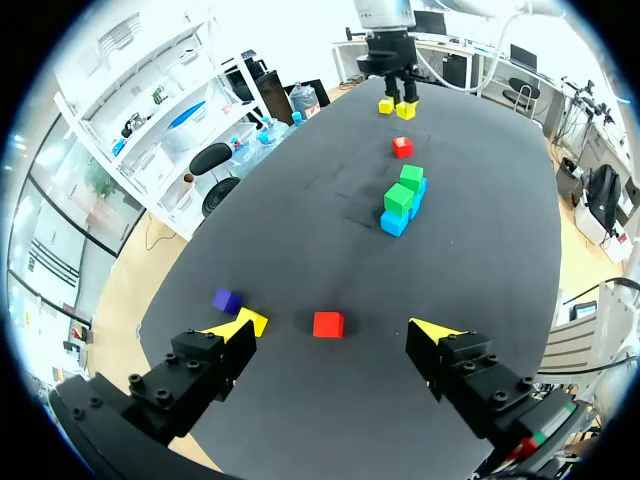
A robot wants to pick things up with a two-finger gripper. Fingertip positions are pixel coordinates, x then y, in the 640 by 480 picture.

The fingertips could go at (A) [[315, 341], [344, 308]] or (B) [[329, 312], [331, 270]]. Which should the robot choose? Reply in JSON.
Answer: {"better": "A", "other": "finger_hits_object"}

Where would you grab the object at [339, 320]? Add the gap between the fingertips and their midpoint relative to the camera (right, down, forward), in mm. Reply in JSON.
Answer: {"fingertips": [[311, 326], [352, 326]], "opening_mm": 52, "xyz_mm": [2, 104, 251]}

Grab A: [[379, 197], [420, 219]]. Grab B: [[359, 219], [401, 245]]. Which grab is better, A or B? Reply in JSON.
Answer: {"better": "A", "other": "misses"}

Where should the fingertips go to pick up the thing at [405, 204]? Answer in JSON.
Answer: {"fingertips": [[385, 185], [430, 207]]}

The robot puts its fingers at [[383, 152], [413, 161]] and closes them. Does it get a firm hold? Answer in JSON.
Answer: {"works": false, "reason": "slips"}

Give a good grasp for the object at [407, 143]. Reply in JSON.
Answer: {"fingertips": [[390, 153], [413, 148]]}

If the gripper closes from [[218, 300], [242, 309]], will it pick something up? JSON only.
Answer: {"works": true}

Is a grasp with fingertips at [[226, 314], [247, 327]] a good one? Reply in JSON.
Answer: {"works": false, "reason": "finger_hits_object"}

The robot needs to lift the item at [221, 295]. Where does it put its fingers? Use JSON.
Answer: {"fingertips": [[222, 321], [235, 284]]}

